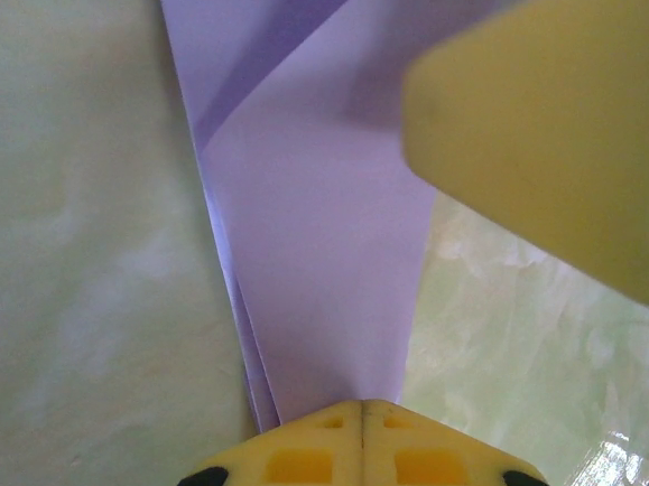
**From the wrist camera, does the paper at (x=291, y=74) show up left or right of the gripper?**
left

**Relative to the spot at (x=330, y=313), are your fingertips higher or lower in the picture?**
lower

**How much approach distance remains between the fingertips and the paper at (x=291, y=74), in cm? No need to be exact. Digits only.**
1

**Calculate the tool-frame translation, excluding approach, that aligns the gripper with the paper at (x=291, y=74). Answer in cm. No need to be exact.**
left: 1; up: 6

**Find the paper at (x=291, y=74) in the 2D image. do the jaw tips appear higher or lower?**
lower

